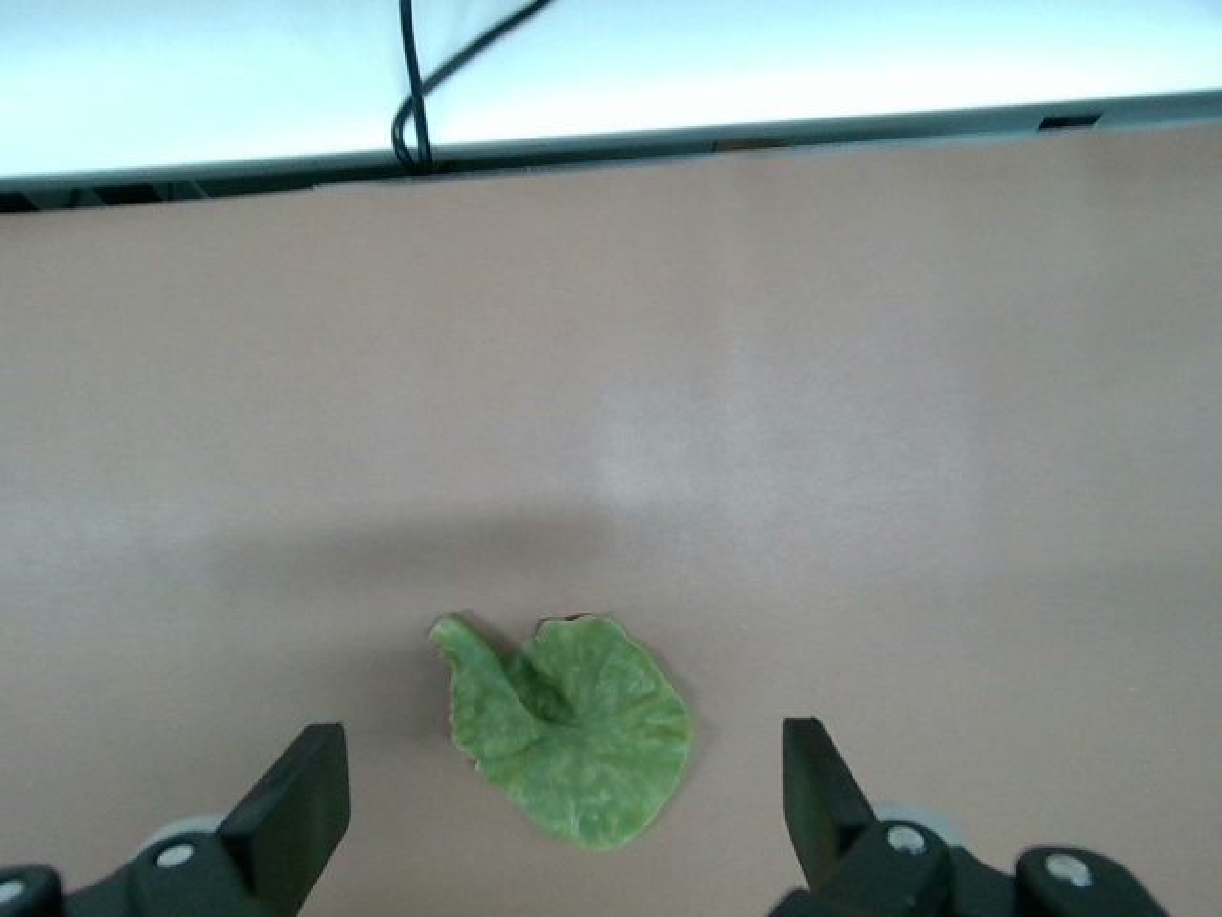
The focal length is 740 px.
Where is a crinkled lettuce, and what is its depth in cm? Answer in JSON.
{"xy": [575, 725], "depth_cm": 37.6}
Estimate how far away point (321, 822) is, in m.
0.14
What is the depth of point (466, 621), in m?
0.38
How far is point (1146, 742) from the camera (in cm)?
37.8
